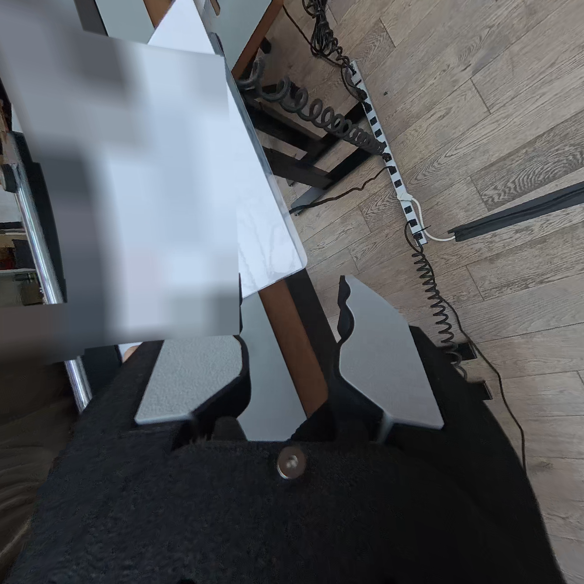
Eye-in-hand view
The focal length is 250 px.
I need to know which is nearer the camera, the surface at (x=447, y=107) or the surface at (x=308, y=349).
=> The surface at (x=308, y=349)
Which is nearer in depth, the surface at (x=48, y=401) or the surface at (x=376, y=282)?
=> The surface at (x=48, y=401)
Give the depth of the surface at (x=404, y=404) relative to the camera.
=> 6.6 cm
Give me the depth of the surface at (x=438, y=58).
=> 100.2 cm
